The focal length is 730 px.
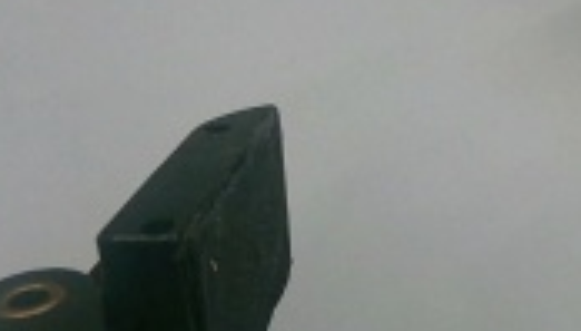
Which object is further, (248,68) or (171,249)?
(248,68)

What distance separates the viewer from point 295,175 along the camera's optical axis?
7.12 inches

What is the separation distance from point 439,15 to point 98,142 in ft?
0.34

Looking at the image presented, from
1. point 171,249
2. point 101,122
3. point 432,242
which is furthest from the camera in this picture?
point 101,122

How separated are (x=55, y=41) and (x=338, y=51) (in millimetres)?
74

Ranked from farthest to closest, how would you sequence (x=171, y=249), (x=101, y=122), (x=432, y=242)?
1. (x=101, y=122)
2. (x=432, y=242)
3. (x=171, y=249)

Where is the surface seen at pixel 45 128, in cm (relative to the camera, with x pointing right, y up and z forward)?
(-5.7, 0.9, 19.2)

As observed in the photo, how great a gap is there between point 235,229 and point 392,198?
9.4 centimetres

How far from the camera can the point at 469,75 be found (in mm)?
203

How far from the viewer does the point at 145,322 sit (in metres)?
0.08

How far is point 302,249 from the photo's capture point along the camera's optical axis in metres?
0.17

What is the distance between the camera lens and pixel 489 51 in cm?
20.8

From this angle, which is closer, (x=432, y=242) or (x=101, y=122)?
(x=432, y=242)

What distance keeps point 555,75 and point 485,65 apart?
0.02 m

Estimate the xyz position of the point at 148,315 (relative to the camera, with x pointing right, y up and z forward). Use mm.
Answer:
(-14, -15, 78)

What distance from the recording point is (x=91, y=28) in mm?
213

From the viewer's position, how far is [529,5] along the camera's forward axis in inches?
8.71

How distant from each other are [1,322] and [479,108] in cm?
14.6

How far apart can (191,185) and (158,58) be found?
126mm

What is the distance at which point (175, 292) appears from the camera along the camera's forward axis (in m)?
0.08

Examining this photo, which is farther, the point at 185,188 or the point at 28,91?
the point at 28,91

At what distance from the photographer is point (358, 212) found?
17.4 cm

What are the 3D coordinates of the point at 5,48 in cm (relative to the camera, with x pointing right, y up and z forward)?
(-7.2, 3.0, 20.9)
